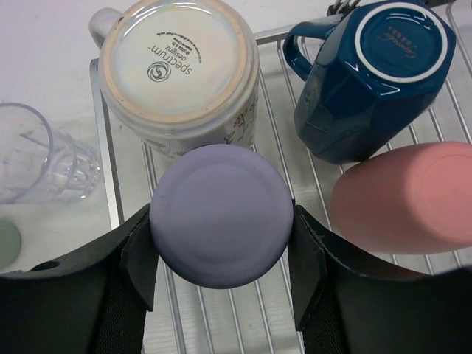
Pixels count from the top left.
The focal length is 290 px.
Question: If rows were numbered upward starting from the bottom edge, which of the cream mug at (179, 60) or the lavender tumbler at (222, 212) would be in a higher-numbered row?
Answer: the cream mug

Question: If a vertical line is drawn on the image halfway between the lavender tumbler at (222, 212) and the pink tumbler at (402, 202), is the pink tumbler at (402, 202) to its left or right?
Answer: right

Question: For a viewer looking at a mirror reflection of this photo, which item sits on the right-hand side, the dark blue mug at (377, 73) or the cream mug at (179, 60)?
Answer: the cream mug

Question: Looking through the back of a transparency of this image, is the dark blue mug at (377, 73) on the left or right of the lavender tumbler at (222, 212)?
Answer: left

